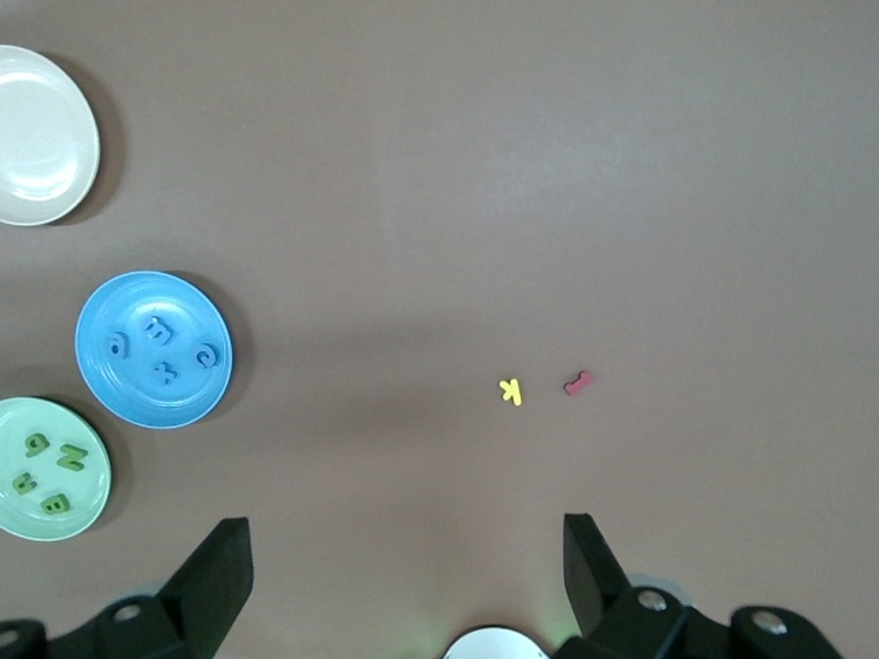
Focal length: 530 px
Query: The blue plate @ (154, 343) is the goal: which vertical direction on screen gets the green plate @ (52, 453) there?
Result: up
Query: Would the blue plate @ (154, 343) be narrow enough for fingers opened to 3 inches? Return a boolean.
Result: false
